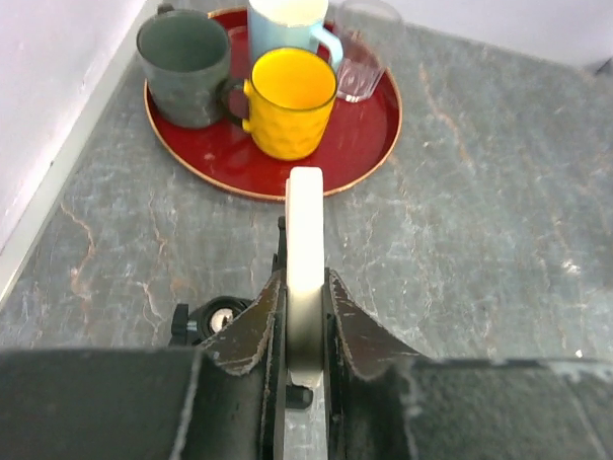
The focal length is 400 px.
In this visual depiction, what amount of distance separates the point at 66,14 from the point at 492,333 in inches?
21.39

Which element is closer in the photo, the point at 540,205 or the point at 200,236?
the point at 200,236

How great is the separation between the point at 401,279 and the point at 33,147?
1.291 feet

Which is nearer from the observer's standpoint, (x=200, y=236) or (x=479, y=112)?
(x=200, y=236)

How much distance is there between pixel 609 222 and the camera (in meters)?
0.491

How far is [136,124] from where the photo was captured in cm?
45.0

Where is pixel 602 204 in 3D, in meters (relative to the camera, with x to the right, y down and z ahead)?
(0.381, -0.033, 0.502)

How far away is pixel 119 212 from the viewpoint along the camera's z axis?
39.9 centimetres

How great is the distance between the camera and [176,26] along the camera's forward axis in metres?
0.405

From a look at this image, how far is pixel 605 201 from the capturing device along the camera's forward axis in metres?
0.506

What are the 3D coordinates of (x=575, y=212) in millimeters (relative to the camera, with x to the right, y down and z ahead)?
(337, -22, 489)

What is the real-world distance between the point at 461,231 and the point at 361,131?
0.557ft

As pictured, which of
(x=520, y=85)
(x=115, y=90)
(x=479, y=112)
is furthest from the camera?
(x=520, y=85)

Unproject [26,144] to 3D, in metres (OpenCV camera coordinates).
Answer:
(-0.270, -0.083, 0.382)

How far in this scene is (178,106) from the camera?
0.414 m

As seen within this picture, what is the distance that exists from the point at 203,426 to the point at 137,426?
0.043 feet

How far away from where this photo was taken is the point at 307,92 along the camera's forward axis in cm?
42.4

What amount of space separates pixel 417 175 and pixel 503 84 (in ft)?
0.777

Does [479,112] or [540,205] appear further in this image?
[479,112]

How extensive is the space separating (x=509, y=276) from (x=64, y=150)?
19.91 inches

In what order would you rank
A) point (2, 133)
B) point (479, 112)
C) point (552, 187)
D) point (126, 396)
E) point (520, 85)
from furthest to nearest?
point (520, 85) → point (479, 112) → point (552, 187) → point (2, 133) → point (126, 396)

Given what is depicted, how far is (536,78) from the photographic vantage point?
596 millimetres

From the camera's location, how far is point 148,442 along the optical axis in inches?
1.23
